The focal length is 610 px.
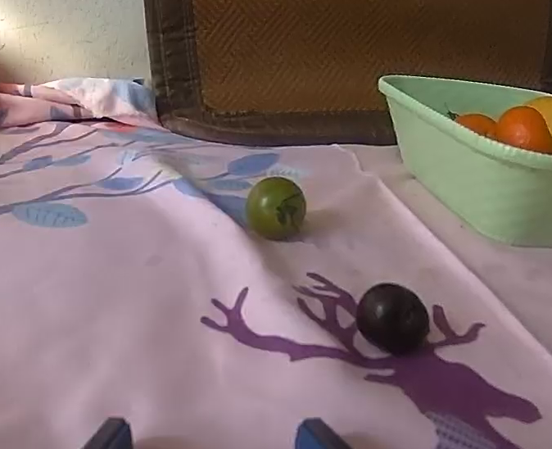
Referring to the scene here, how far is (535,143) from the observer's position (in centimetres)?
29.4

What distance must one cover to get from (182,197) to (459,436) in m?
0.180

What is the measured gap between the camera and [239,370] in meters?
0.192

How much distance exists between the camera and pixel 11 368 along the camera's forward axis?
0.181 m

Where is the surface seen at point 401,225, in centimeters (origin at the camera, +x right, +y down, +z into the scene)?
(6.2, 0.0, 29.8)

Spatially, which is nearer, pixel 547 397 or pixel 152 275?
pixel 547 397

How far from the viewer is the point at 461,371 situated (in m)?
0.202

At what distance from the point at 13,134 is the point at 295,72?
226 mm

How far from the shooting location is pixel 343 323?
223 millimetres

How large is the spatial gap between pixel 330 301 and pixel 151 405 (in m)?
0.085

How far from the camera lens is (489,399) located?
19.1cm

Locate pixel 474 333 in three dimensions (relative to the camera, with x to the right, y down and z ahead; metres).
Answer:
(0.077, 0.040, 0.224)

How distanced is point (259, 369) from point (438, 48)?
39.7 cm

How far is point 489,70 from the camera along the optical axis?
522 millimetres

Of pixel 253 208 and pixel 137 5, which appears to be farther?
pixel 137 5

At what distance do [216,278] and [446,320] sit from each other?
9.2cm

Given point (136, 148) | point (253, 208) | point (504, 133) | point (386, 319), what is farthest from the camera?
point (136, 148)

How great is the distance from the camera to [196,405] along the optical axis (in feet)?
0.581

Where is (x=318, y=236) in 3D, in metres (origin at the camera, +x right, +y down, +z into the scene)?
(0.019, 0.005, 0.281)

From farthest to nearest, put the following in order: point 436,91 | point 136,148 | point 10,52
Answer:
point 10,52
point 436,91
point 136,148

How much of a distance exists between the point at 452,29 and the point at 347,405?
413 millimetres

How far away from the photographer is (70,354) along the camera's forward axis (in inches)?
7.53

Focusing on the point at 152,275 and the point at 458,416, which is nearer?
the point at 458,416
